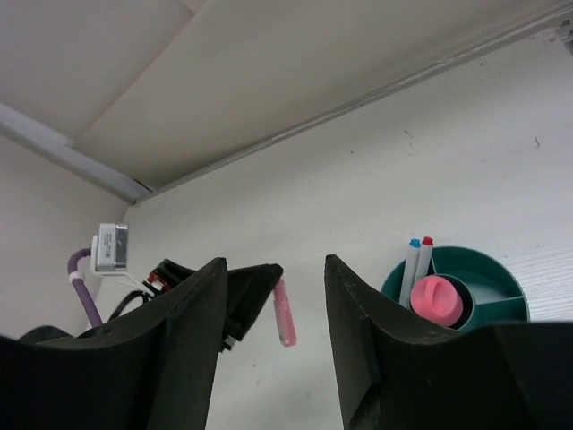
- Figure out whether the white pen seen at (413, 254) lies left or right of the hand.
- Right.
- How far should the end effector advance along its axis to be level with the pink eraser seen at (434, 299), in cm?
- 6.6 cm.
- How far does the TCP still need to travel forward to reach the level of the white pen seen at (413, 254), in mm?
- 144 mm.
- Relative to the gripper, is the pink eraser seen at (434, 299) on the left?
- No.
